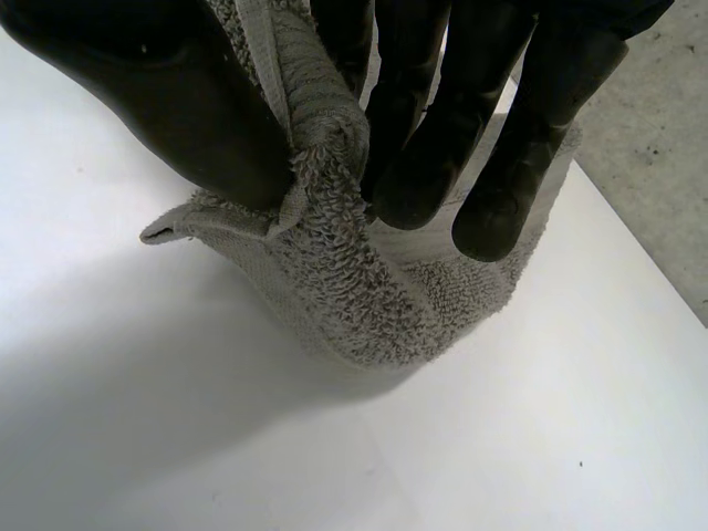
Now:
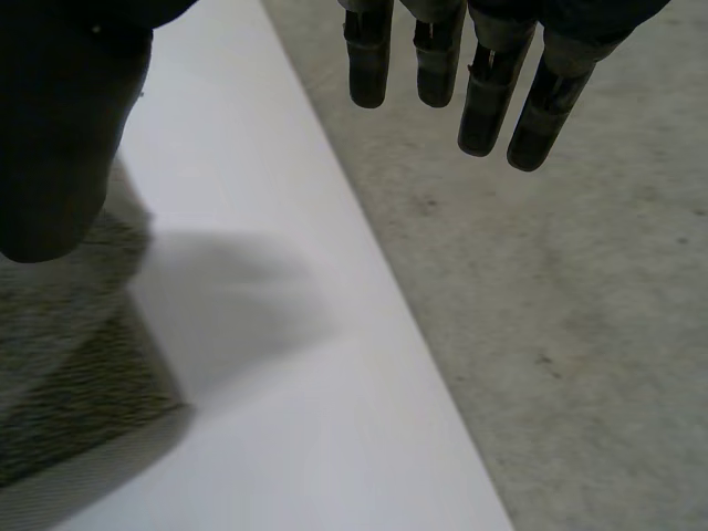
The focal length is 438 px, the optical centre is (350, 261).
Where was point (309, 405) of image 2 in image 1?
[614, 327]
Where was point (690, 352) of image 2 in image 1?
out of view
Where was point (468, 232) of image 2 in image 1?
[699, 173]
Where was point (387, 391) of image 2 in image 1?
[652, 315]
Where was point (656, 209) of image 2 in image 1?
out of view
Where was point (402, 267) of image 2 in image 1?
[630, 213]
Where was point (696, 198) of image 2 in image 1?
out of view
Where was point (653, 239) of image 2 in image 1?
out of view
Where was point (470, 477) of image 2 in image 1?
out of view
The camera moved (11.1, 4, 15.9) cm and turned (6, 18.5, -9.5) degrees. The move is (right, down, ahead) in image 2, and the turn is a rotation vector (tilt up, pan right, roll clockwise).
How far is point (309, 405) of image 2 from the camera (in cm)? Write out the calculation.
Same point in image 1: (614, 327)
Lens distortion: small
Without the rotation = (614, 327) rotated by (-6, -18.5, 9.5) degrees = (436, 392)
Parallax in x = 436 - 309 = 127 px
Pixels from centre = 436 - 350 = 86 px
Depth = (focal length * move right - pixels from centre * move ahead) / parallax = (438 * 11.1 - 86 * 15.9) / 127 = (4861.8 - 1367.4) / 127 = 3494.4 / 127 = 27.5 cm
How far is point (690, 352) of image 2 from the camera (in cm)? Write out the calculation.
Same point in image 1: out of view, so can't triangulate
Depth by eye ~ 38.3 cm
